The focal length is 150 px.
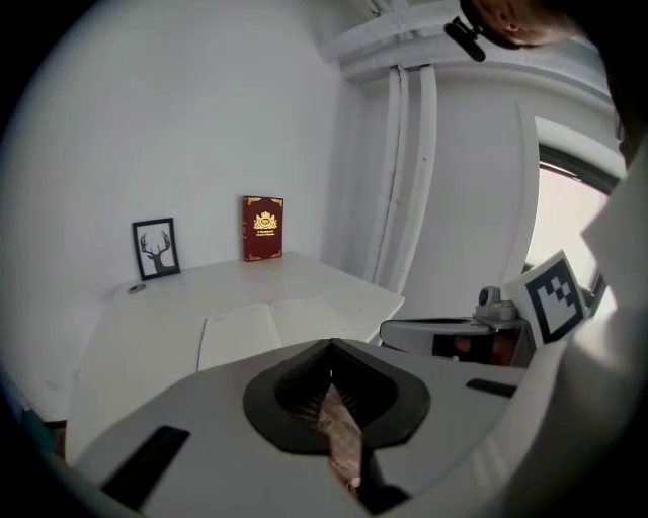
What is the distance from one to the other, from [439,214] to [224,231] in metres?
1.052

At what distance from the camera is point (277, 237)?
66.9cm

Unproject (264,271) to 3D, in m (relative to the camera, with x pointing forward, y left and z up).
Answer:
(0.532, 0.223, -0.041)

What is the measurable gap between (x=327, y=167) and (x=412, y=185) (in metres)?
0.474

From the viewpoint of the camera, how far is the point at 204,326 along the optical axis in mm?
253

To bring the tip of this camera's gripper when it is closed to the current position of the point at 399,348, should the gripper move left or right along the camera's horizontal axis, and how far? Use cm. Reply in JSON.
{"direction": "right", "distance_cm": 6.3}

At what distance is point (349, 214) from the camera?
3.496 feet

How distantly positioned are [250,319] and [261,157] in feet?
2.029

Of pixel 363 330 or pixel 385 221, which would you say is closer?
pixel 363 330

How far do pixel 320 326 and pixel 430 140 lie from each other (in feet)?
3.013

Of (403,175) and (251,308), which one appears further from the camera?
(403,175)

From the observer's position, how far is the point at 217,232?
0.513 meters

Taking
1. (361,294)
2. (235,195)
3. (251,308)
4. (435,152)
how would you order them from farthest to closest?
(435,152) → (235,195) → (361,294) → (251,308)

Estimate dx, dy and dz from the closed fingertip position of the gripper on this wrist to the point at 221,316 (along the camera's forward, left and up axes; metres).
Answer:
(0.181, 0.242, -0.071)

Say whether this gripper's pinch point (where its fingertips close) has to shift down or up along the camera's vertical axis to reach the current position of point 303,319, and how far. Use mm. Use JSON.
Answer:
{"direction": "down", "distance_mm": 77}

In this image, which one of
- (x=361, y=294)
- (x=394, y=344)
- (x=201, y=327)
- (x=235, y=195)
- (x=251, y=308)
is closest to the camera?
(x=394, y=344)

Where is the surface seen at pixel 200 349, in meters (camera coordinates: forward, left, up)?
(0.201, 0.220, -0.157)

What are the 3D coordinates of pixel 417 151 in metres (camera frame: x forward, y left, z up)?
(0.596, -0.455, 0.544)

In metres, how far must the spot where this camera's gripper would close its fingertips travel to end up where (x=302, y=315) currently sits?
0.246

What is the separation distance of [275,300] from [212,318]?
15.7 cm

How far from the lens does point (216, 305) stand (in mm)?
322

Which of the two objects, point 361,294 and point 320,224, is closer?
point 361,294

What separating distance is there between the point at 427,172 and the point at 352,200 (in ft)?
1.778

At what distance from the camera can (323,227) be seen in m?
0.919

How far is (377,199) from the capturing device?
0.947 meters

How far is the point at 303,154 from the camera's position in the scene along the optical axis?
26.35 inches

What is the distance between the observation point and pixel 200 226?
1.519 ft
